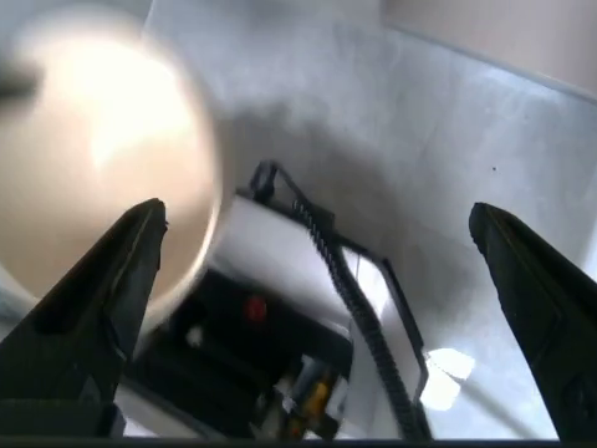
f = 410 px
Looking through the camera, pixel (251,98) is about seven hundred thirty-five millimetres away.
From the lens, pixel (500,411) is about six hundred sixty-nine millimetres away.
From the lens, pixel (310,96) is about seven hundred nine millimetres away.
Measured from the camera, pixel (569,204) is six hundred twenty-seven millimetres away.
